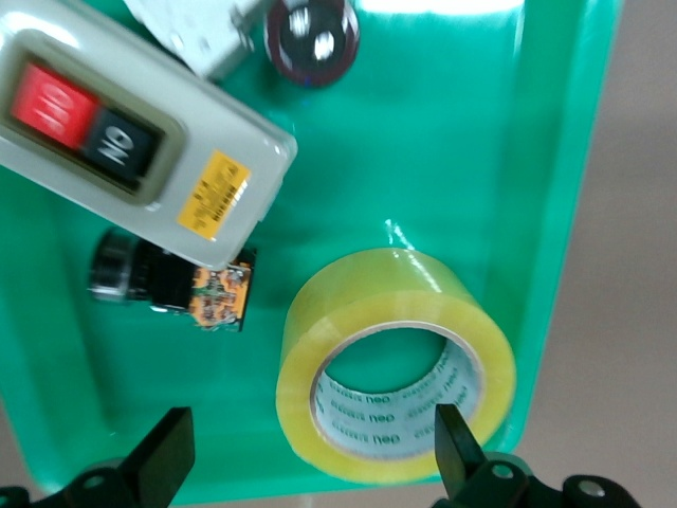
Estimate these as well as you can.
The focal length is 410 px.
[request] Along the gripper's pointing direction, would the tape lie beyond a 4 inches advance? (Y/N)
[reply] N.
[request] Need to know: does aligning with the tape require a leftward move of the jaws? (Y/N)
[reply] N.
